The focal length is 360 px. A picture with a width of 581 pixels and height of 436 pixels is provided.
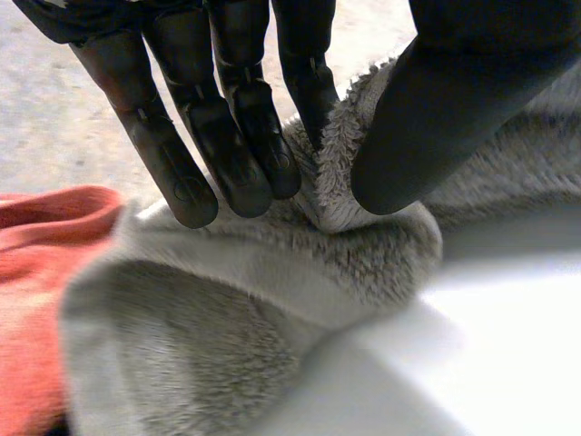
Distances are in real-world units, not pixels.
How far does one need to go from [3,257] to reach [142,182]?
1.192ft

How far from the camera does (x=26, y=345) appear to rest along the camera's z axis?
0.141 meters

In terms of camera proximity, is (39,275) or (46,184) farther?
(46,184)

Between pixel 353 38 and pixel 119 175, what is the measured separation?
1.537 feet

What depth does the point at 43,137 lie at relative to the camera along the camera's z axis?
0.452m

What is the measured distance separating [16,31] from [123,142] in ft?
0.542

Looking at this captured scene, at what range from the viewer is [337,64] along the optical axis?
25.10 inches

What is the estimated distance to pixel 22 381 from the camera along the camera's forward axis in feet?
0.425

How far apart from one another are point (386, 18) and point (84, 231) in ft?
2.242

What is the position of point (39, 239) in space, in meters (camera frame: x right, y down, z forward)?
(-0.130, 0.009, 0.183)

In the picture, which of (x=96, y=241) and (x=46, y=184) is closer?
(x=96, y=241)

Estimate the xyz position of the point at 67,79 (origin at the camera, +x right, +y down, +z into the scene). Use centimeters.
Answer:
(-28.7, -18.2, 45.2)

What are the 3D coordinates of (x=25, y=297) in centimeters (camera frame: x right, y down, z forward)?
(-12.2, 3.5, 16.2)

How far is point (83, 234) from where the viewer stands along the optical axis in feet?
0.638

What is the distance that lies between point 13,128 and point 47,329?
16.03 inches

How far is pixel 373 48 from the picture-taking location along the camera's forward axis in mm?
670

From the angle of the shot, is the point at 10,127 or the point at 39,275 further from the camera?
the point at 10,127

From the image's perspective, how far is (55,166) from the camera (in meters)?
0.464

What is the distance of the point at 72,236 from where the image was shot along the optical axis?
19.2 cm

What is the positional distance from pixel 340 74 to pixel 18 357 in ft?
2.070

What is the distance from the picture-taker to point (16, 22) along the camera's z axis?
419mm
